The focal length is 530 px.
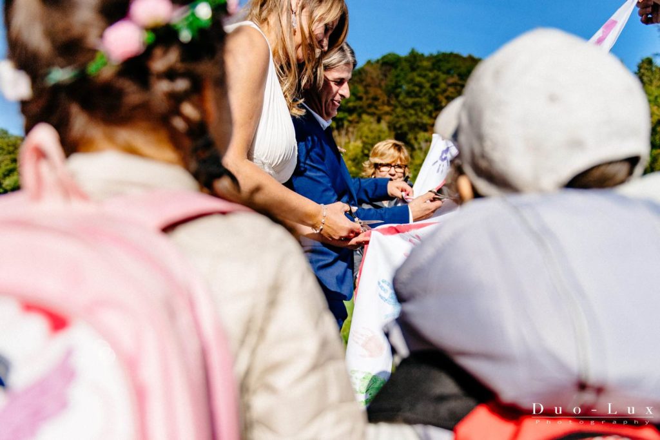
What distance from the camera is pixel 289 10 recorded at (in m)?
2.13

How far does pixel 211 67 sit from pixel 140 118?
18cm

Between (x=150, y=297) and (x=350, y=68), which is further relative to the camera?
(x=350, y=68)

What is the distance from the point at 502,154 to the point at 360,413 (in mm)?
572

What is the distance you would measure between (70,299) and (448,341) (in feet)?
2.13

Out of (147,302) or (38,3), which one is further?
(38,3)

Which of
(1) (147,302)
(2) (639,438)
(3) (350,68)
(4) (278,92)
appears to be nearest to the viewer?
(1) (147,302)

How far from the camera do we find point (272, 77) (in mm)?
1872

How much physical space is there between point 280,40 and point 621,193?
1.49 metres

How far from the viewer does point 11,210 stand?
83 cm

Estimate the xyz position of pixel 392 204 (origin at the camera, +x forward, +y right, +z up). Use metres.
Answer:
(5.98, 0.71, 0.17)

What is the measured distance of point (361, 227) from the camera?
8.55ft

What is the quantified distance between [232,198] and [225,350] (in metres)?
0.52

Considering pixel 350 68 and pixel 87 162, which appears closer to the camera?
pixel 87 162

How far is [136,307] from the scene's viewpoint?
0.70 meters

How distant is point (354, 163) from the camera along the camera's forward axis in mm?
16203

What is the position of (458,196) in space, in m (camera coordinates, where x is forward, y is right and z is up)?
(1.30, 0.31, 0.06)

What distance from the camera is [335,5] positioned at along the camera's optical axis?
7.61 ft

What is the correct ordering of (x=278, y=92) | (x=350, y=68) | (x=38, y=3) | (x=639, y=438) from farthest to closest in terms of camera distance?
1. (x=350, y=68)
2. (x=278, y=92)
3. (x=639, y=438)
4. (x=38, y=3)

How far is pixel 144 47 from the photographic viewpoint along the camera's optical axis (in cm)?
87

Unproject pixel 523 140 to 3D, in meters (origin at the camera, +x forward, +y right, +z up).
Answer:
(1.04, 0.38, 0.16)

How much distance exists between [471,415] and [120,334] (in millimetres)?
698

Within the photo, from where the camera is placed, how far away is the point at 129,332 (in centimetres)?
70
